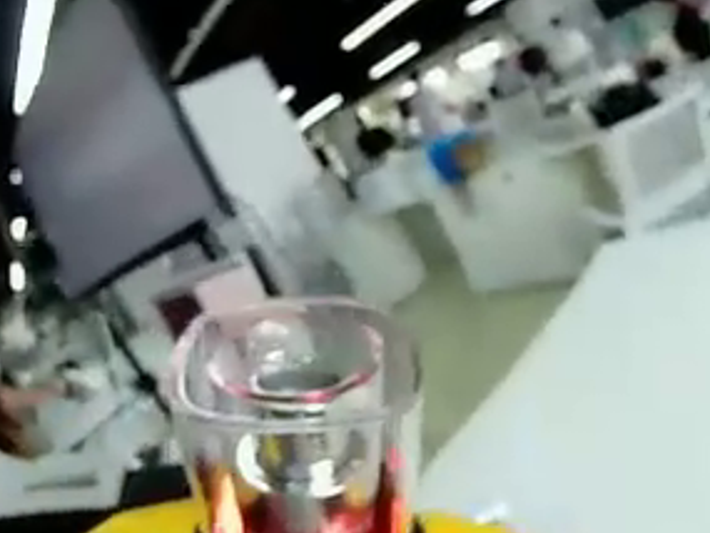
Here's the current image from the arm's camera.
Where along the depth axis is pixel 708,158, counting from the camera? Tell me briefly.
The camera is separated from pixel 708,158 by 1.62 metres.
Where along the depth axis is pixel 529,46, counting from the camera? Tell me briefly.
The camera is separated from pixel 529,46 by 4.85 metres.
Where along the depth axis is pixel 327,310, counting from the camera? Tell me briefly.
The camera is separated from pixel 327,310 by 0.10 metres.
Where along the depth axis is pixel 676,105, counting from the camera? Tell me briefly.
The camera is separated from pixel 676,105 by 1.47 metres.
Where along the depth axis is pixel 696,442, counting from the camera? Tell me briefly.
The camera is separated from pixel 696,442 by 0.47 metres.
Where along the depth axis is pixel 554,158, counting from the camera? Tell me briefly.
The camera is separated from pixel 554,158 by 2.52 metres.
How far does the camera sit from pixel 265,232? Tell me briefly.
Pixel 265,232 sits 4.62 metres from the camera.
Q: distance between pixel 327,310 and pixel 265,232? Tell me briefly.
Between pixel 327,310 and pixel 265,232, the distance is 4.61 metres.
